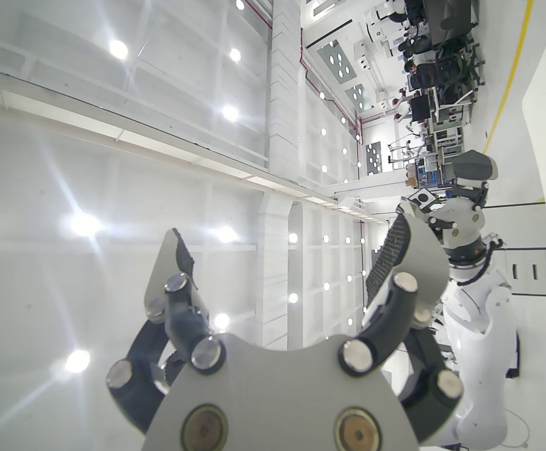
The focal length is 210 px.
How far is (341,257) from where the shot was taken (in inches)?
233.95

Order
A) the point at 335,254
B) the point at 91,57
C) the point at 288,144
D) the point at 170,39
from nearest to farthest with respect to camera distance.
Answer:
the point at 91,57
the point at 170,39
the point at 288,144
the point at 335,254

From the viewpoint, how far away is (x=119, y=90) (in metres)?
2.383

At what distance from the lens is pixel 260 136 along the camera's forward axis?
415.2 centimetres

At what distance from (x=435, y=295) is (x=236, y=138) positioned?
156.29 inches

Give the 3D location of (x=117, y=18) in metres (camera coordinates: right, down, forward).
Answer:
(-2.062, -2.553, 2.388)

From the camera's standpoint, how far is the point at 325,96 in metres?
5.912

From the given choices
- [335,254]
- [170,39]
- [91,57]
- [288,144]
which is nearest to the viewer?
[91,57]

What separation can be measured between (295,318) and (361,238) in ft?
12.437

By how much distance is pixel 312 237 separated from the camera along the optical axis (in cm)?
505.4

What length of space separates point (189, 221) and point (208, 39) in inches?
121.91

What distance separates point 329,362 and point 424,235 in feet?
0.275

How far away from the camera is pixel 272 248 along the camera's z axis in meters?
3.847

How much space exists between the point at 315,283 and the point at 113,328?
4.012m

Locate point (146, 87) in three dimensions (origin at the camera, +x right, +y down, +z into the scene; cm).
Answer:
(-174.6, -172.4, 268.1)

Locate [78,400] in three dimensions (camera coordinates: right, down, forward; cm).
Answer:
(-212.9, 204.2, 188.1)

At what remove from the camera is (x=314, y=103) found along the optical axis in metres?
5.494

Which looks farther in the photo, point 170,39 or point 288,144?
point 288,144

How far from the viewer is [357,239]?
6.696 metres

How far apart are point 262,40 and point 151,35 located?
2.504 m

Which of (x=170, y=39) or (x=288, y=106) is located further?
(x=288, y=106)

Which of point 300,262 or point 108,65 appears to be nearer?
point 108,65

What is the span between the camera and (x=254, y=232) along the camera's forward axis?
12.951ft
